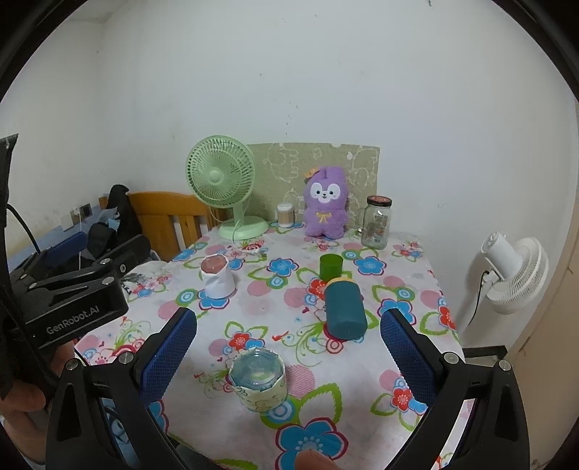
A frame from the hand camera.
> I'm checking: the point at (250, 81) further than 10 inches from the camera? Return a boolean.
True
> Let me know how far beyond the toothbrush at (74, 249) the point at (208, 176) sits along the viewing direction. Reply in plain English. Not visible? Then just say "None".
None
> Any flowered desk in view? Return a boolean.
True
> At which pixel can you see a green cup, and how far away, in inches? Not visible? Then just say "None".
(330, 266), 18.0 inches
